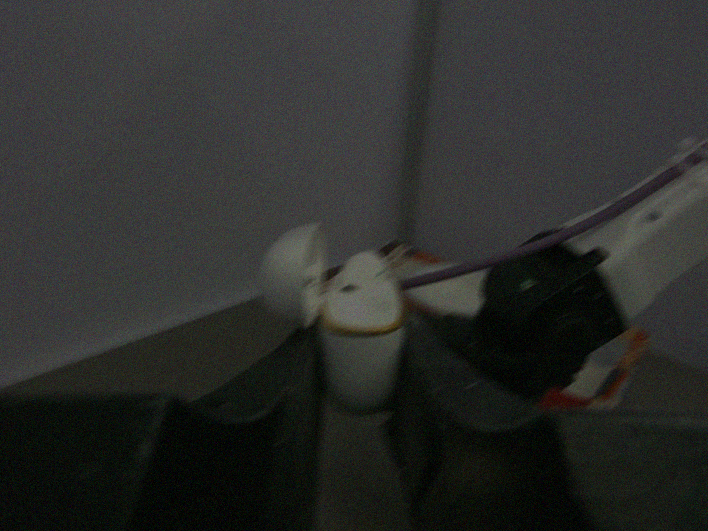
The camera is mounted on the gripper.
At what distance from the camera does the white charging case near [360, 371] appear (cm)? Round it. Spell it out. eleven centimetres
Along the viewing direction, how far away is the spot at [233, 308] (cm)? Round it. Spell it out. seventy-seven centimetres
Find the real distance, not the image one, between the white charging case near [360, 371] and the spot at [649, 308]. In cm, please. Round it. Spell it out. eighty-three centimetres
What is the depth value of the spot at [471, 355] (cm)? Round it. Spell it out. twenty-eight centimetres
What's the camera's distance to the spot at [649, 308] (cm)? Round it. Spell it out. seventy-five centimetres
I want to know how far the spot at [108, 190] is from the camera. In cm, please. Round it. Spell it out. sixty centimetres
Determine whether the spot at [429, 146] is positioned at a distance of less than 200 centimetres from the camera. yes
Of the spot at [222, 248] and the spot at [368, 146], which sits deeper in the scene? the spot at [368, 146]
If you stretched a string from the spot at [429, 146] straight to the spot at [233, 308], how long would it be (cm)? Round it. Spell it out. fifty-seven centimetres
